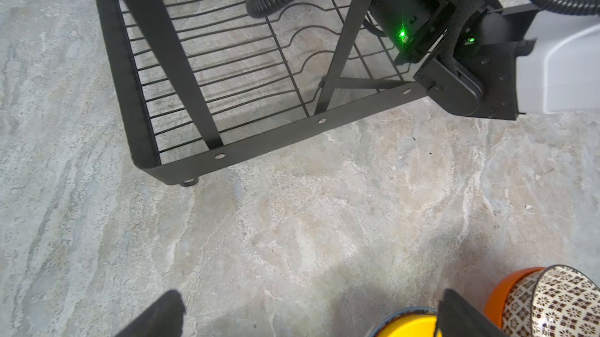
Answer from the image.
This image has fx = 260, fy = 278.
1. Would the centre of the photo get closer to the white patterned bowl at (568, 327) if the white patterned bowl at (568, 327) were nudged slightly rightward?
no
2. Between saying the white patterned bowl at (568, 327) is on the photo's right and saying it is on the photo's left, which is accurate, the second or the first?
the first
